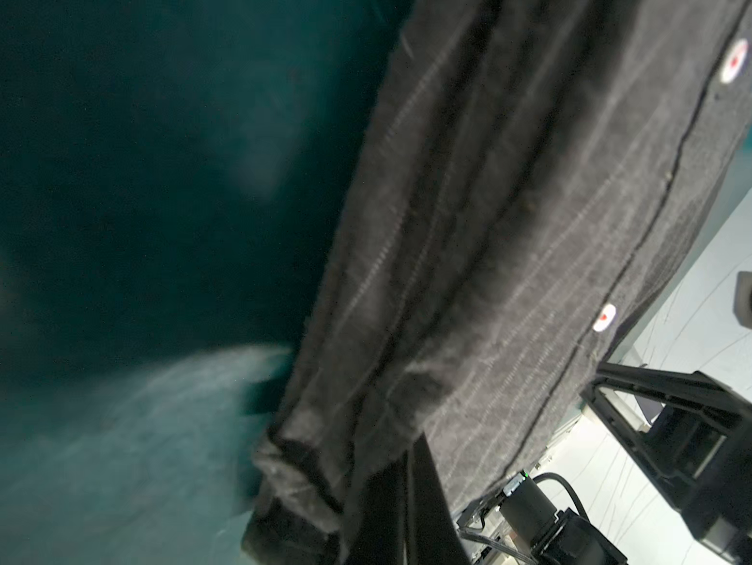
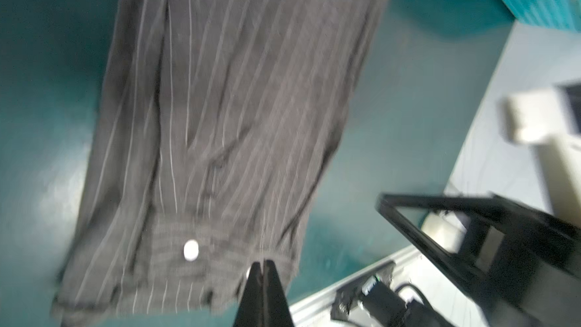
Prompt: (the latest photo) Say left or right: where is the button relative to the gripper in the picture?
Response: Left.

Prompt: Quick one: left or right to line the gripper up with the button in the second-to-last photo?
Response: Right.

